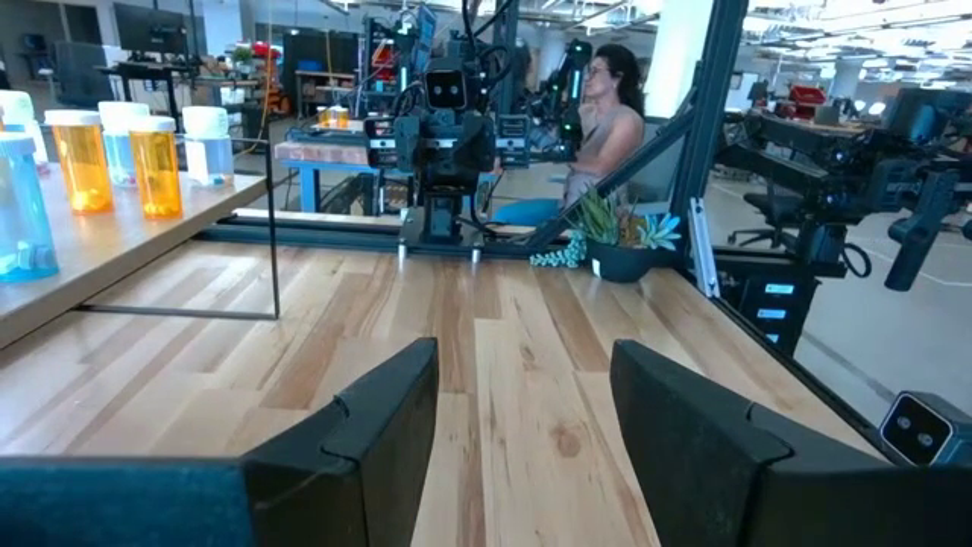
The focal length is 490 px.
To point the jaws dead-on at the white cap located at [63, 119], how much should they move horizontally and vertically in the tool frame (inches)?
10.6 to the left, 1.8 up
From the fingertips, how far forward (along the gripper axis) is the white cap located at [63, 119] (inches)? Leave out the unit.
8.4
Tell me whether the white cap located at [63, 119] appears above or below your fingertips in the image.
above
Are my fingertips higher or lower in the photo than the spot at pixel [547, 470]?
higher
